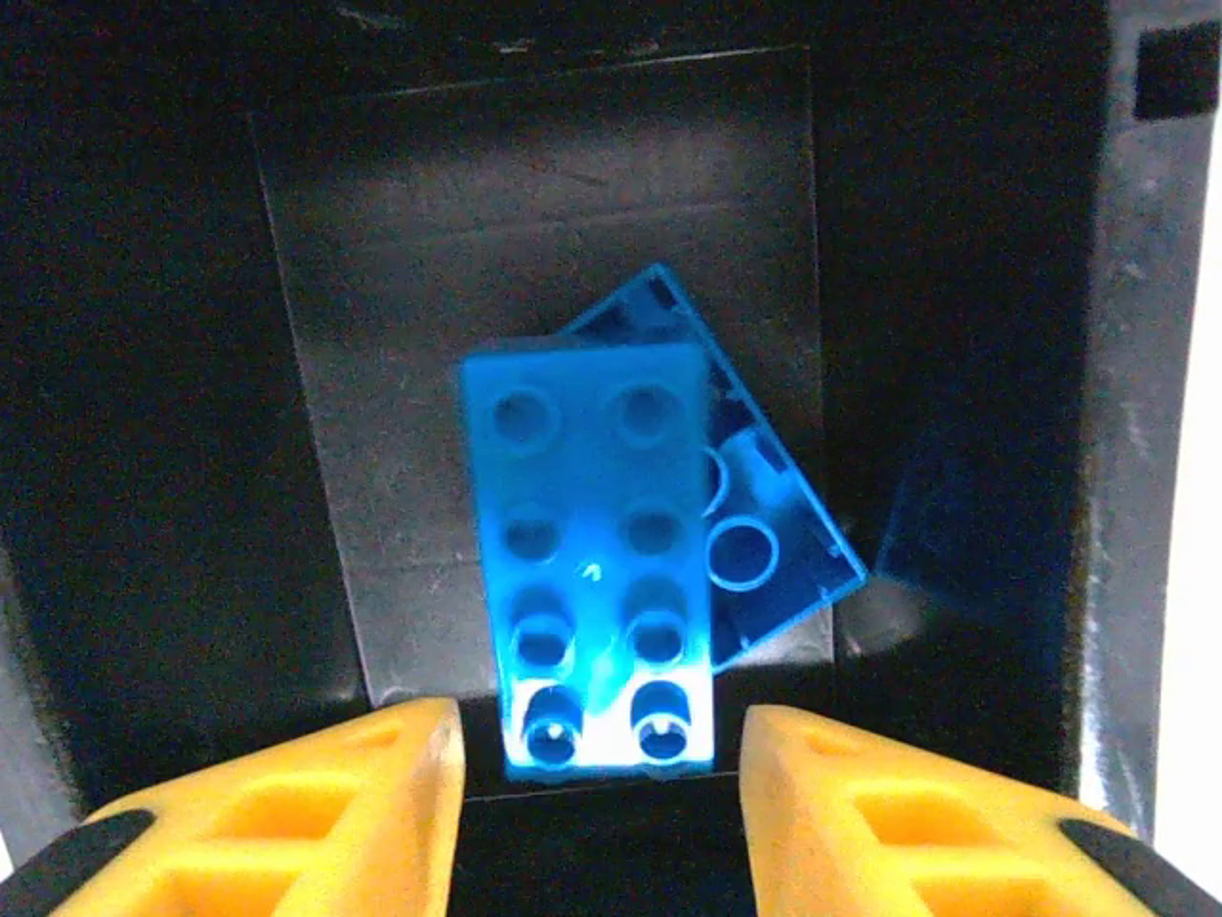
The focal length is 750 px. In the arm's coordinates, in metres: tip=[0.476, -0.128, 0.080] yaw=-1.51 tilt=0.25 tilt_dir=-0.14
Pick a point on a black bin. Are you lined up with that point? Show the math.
Black bin: pixel (172, 476)
Where the gripper would land: (600, 688)
Offset right in the picture ~ -0.058 m
Offset up in the picture ~ 0.031 m
Picture right, in the arm's axes = (cos(yaw), sin(yaw)) = (cos(-1.51), sin(-1.51)) = (0.061, -0.998)
Picture up, in the arm's axes = (-sin(yaw), cos(yaw)) = (0.998, 0.061)
Move = offset right * picture right + offset up * picture up = -0.058 * (0.061, -0.998) + 0.031 * (0.998, 0.061) = (0.027, 0.060) m
Goal = tip + move = (0.476, -0.128) + (0.027, 0.060) = (0.503, -0.068) m
Distance to move = sqrt(0.027**2 + 0.060**2) = 0.066 m
Lined up (within 0.02 m)? 0.066 >= 0.02, so no
